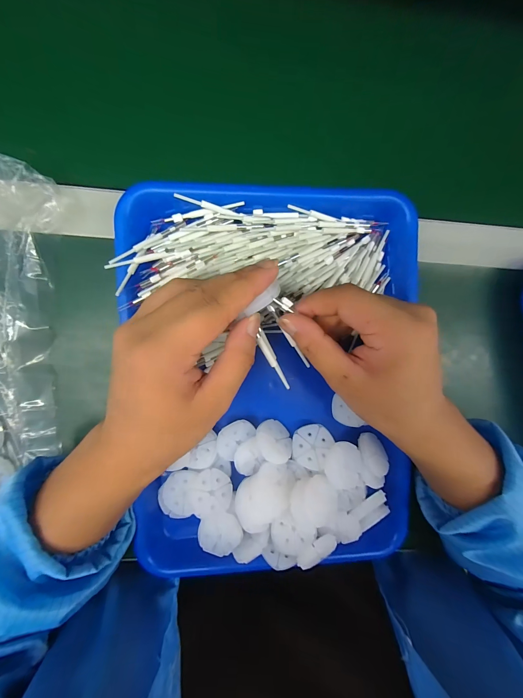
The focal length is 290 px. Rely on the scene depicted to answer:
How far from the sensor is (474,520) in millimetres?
215

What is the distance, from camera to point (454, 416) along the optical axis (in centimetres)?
21.1

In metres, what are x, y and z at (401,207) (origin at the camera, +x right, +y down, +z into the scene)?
(0.118, -0.119, 0.240)

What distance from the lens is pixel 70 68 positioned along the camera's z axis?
51.9 cm

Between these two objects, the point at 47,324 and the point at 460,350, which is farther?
the point at 460,350

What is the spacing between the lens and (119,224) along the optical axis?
222mm

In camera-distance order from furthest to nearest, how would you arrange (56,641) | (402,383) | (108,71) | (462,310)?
1. (108,71)
2. (462,310)
3. (56,641)
4. (402,383)

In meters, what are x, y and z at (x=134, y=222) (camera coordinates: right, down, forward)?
(-0.102, -0.102, 0.229)

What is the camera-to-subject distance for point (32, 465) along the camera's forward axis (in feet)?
0.700

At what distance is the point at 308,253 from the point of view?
0.247 m

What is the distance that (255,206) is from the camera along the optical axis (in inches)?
9.48

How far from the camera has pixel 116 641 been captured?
0.212 m

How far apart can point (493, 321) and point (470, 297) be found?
38 mm

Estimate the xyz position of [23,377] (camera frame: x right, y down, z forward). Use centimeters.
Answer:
(-20.2, 2.4, 24.2)

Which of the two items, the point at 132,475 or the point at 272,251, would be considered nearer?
the point at 132,475

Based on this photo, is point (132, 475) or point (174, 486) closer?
point (132, 475)

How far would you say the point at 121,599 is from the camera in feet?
0.806

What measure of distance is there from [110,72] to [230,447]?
0.746m

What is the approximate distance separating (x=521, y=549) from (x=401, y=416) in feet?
0.493

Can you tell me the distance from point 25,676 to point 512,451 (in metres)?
0.379

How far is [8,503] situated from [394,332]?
26.9cm

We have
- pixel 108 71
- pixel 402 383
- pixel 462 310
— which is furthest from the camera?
pixel 108 71

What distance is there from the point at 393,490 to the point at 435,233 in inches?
16.53
